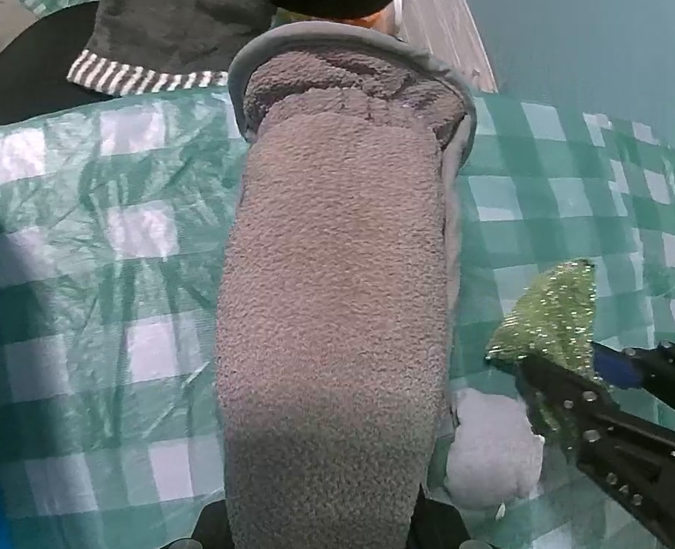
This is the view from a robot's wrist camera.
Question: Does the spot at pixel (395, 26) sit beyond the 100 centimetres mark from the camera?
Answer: no

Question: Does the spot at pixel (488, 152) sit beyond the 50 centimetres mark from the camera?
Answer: no

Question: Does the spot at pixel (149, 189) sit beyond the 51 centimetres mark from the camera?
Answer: no

